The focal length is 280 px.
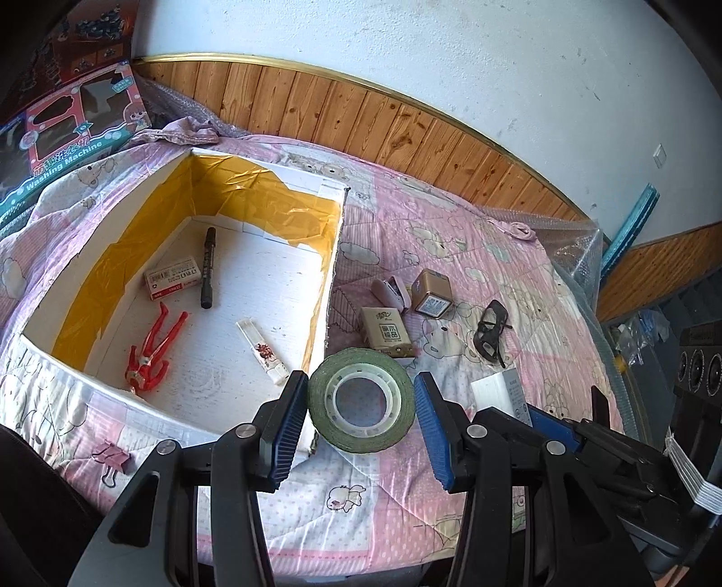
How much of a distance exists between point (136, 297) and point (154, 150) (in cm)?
42.5

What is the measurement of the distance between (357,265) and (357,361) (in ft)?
1.018

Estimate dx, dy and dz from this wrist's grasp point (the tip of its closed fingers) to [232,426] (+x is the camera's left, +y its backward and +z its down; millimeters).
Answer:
(119, -90, 77)

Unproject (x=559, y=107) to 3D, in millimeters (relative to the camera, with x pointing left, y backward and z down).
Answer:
(-583, -491, -582)

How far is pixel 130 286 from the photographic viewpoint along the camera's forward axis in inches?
9.33

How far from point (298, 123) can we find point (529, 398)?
79.9 cm

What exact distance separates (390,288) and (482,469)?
1.114 feet

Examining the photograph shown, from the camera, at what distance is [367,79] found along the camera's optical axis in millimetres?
515

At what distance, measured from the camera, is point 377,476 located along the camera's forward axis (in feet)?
0.769

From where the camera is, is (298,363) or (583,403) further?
(583,403)

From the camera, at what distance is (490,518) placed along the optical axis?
0.045m

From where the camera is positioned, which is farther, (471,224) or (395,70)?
(471,224)

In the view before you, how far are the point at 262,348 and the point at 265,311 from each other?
57mm

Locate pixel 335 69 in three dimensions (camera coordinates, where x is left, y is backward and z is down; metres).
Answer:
(0.061, -0.494, -0.580)

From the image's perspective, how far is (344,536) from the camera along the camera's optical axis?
0.614 ft

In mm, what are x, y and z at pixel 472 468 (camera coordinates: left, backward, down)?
(-32, -65, 47)

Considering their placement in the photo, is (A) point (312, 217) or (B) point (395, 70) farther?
(B) point (395, 70)

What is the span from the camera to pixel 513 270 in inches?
25.31

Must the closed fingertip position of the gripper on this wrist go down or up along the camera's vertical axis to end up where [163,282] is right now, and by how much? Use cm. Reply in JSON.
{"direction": "up", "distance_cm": 6.2}

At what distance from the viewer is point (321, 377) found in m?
0.117

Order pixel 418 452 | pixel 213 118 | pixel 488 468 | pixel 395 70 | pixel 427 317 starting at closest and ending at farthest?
pixel 488 468 < pixel 418 452 < pixel 427 317 < pixel 395 70 < pixel 213 118

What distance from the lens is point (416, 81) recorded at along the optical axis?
1.691ft

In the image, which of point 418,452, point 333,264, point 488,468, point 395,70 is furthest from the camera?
point 395,70

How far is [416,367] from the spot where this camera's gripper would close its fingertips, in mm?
227

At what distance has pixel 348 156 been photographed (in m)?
0.668

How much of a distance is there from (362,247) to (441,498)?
38.8 centimetres

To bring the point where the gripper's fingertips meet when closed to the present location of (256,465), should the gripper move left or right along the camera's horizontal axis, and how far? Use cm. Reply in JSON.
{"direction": "left", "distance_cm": 3.0}
